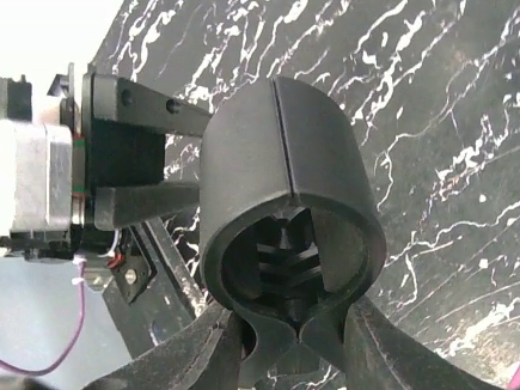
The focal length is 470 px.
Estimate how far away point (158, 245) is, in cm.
58.8
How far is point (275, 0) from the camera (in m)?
0.488
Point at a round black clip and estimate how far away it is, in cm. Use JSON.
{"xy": [294, 245], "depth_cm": 13.4}
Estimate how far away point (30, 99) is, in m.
0.181
